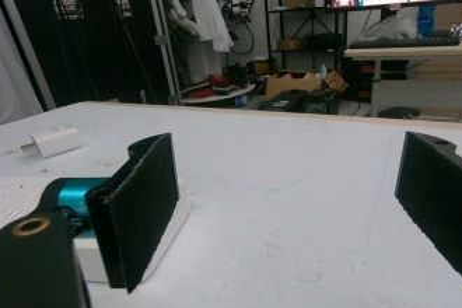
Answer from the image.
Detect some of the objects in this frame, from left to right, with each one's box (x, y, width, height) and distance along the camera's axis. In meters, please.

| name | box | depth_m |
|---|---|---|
| white charger adapter | [21, 125, 62, 33] | 0.405 |
| white cloth | [192, 0, 42, 52] | 2.634 |
| cardboard box | [265, 70, 82, 31] | 2.558 |
| black metal shelf | [265, 0, 82, 70] | 2.942 |
| cardboard box | [277, 38, 30, 12] | 3.080 |
| black keyboard | [349, 36, 112, 13] | 1.257 |
| clear plastic bag | [356, 11, 61, 30] | 1.497 |

